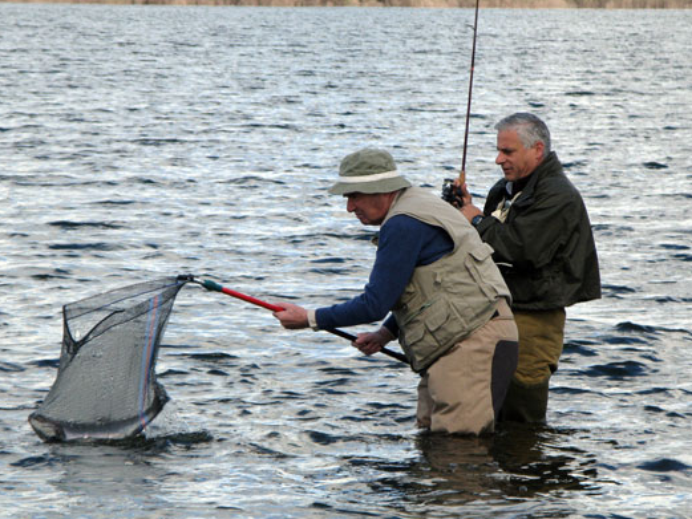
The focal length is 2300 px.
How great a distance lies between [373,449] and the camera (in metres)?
15.6

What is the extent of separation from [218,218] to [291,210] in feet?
6.47

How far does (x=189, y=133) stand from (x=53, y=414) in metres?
40.9

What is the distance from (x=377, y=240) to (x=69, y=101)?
5533cm

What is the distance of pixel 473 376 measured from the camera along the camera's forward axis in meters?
13.3

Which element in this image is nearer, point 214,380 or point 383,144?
point 214,380

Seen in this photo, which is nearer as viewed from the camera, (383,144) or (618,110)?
(383,144)

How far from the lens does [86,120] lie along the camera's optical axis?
5909 cm

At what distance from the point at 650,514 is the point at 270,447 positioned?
3.24 m

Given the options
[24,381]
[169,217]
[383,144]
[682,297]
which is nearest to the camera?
[24,381]

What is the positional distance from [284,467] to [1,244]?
15.3m

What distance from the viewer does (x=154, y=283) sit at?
1446 cm

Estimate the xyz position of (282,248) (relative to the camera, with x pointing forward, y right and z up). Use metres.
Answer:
(30.36, -0.84, 0.14)

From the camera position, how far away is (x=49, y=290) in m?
25.3

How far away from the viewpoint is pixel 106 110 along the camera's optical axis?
6406cm

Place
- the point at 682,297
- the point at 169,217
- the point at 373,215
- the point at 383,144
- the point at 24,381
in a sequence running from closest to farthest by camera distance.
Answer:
the point at 373,215, the point at 24,381, the point at 682,297, the point at 169,217, the point at 383,144

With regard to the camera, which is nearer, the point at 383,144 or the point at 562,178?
the point at 562,178

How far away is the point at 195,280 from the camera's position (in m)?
14.0

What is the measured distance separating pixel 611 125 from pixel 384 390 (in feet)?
142

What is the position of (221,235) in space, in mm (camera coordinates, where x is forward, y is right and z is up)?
(32060, -1739, 333)

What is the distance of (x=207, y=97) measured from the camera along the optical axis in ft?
244

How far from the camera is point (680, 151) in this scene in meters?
50.4

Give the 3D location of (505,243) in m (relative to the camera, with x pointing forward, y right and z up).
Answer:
(13.86, 0.96, 0.10)
